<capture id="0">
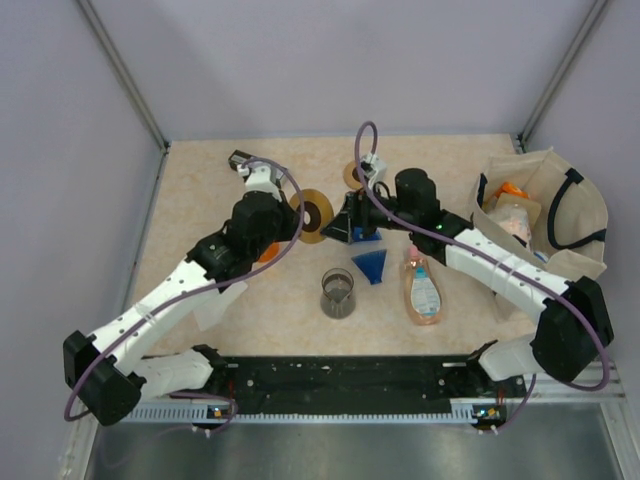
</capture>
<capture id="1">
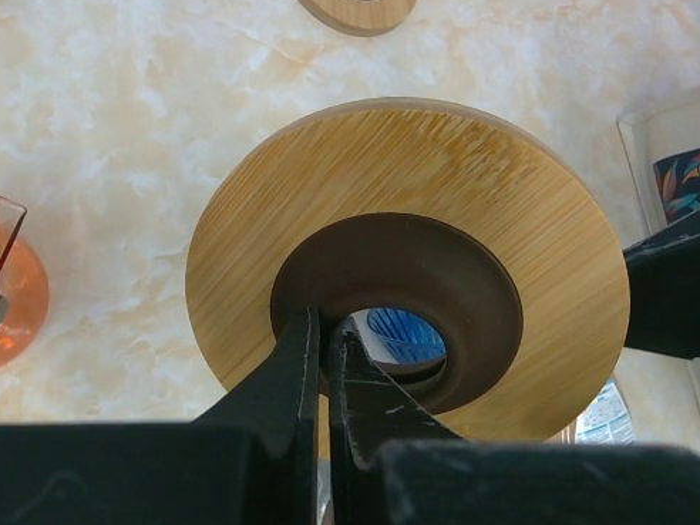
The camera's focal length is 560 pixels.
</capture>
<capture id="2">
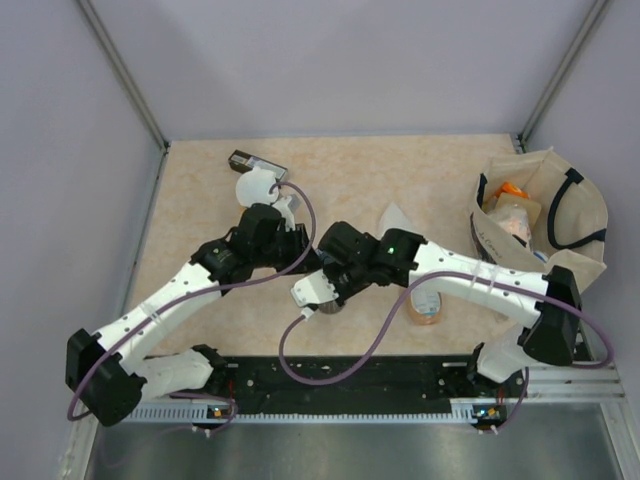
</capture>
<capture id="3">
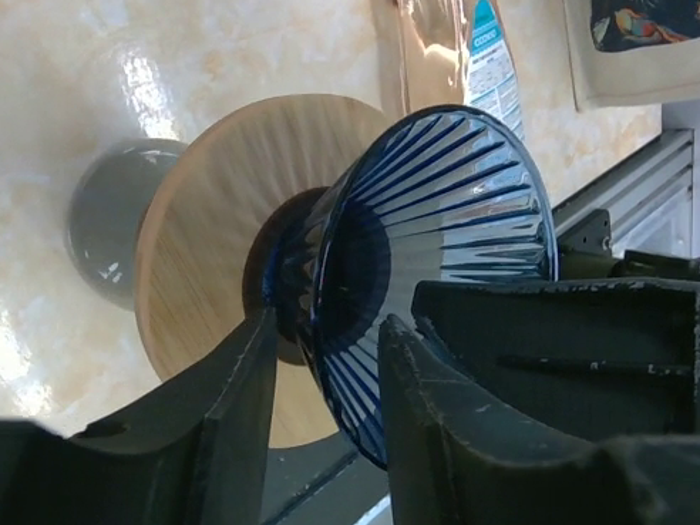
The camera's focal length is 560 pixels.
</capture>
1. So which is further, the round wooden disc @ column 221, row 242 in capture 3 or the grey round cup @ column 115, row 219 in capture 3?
The grey round cup is more distant.
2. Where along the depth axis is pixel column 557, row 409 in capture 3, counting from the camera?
15.3 cm, roughly.
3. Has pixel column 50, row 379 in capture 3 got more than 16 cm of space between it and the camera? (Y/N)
Y.
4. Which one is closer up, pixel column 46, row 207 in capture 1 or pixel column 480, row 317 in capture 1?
Pixel column 480, row 317 in capture 1 sits closer.
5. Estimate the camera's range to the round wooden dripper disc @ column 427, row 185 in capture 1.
13.2 cm or so.
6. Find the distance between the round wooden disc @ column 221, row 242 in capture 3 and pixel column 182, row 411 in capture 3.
Close to 8.6 cm.
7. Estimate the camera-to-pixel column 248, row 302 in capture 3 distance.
Looks like 17.1 cm.
